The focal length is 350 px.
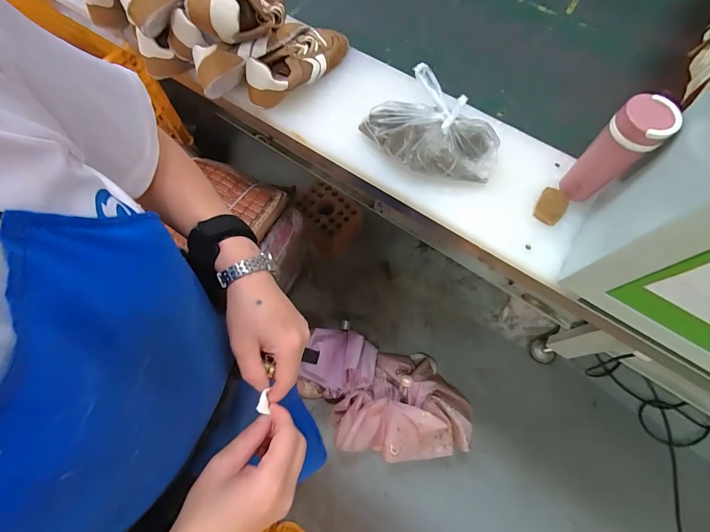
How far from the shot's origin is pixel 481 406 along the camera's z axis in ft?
3.907

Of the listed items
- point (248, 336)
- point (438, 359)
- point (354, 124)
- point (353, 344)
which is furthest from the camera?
point (438, 359)

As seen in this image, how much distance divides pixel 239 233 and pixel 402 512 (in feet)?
3.665

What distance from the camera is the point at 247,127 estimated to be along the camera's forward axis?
4.281 ft

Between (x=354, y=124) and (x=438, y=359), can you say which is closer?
(x=354, y=124)

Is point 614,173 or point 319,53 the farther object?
point 319,53

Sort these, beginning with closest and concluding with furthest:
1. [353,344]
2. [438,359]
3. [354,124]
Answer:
[354,124] → [353,344] → [438,359]

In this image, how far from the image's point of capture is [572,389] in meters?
1.258

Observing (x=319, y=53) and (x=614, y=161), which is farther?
(x=319, y=53)

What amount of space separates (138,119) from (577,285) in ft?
1.885

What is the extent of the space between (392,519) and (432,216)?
38.75 inches

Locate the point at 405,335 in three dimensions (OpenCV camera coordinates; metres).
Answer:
(0.189, 0.258, 1.301)

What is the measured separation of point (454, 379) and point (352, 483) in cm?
48.0

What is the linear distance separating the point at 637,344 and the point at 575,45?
28.09 inches

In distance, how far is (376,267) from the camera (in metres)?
1.342

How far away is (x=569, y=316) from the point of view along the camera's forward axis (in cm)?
109.7

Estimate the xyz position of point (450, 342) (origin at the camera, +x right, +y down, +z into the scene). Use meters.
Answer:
(0.350, 0.280, 1.282)

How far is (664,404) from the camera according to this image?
3.903 feet

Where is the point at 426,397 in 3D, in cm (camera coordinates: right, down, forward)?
(22.3, 41.1, 108.5)

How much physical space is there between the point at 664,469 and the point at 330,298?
4.116ft

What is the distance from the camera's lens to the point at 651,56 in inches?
31.80

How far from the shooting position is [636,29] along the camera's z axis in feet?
2.723

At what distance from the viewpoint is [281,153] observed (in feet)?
4.266
